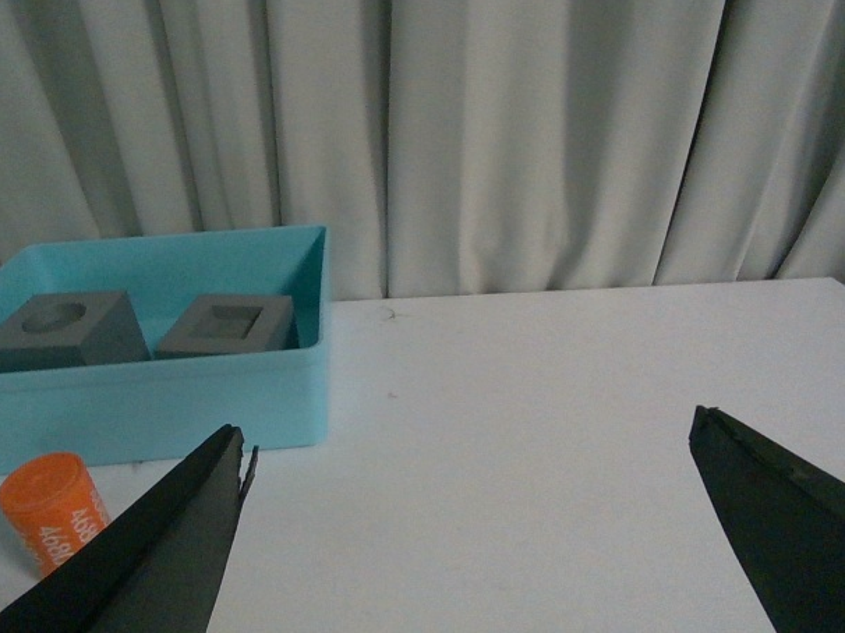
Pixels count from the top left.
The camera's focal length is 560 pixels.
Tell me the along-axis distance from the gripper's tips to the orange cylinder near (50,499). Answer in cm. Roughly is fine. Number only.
14
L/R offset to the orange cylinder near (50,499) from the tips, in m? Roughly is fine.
left: 0.21
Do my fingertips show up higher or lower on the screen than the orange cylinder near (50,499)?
higher
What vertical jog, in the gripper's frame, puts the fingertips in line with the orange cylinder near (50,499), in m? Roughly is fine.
down: 0.18
